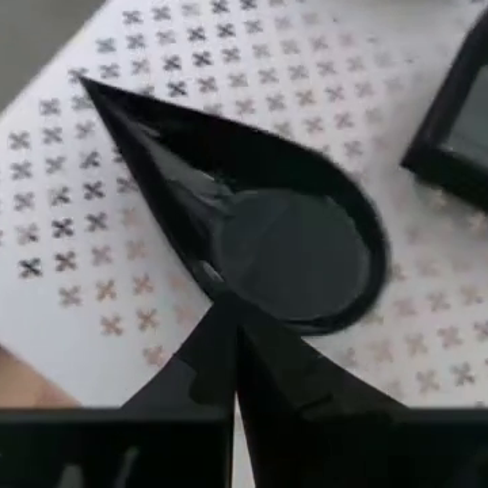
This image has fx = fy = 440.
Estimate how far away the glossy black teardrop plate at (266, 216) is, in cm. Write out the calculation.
Real size ~ 4.6 cm
Edges: (194, 278), (254, 128)
Size in pixels = sqrt((254 - 194)**2 + (278 - 128)**2) = 162 px
Distance from the camera = focal length * real size / size in pixels = 440 * 4.6 / 162 = 12.5 cm
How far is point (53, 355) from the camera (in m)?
0.122
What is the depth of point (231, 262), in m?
0.121
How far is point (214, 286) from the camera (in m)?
0.119
